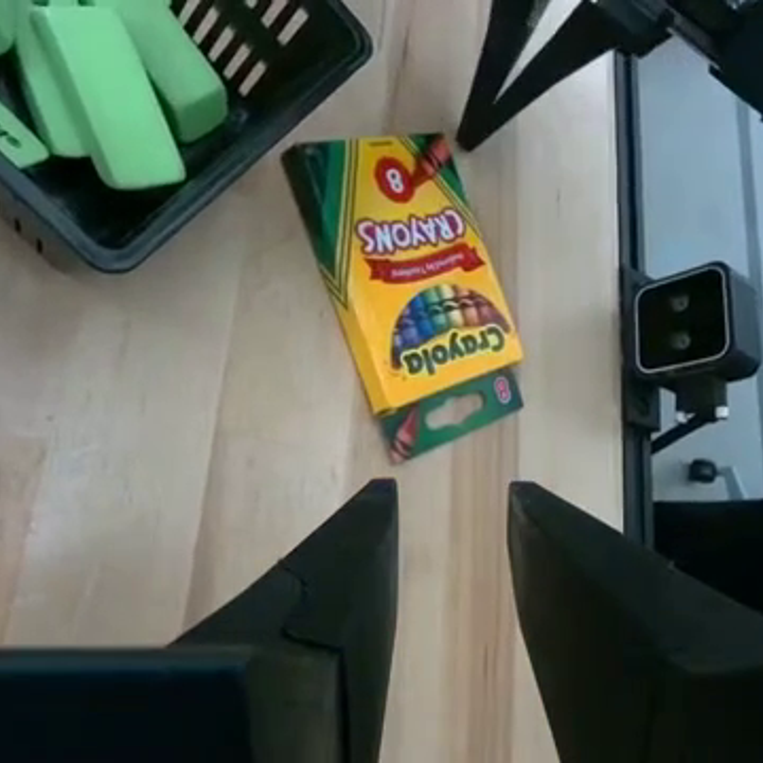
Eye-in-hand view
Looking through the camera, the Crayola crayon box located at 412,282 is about 24.7 cm away.
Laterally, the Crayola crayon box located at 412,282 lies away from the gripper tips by 0.3 cm left.
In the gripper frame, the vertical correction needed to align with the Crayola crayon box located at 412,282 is 0.6 cm up.
